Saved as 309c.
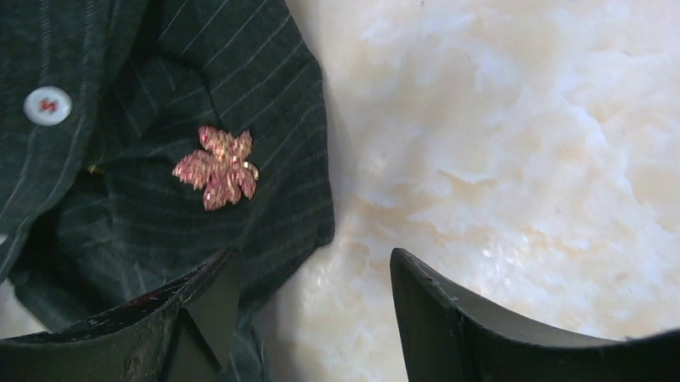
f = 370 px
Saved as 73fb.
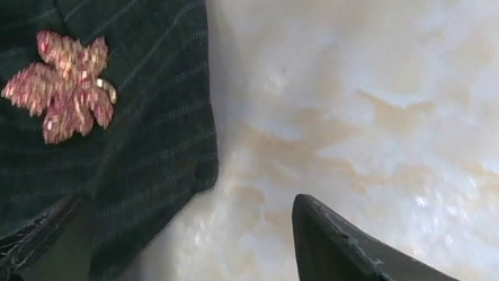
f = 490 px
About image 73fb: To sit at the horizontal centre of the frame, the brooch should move right.
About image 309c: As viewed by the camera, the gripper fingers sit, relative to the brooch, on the right.
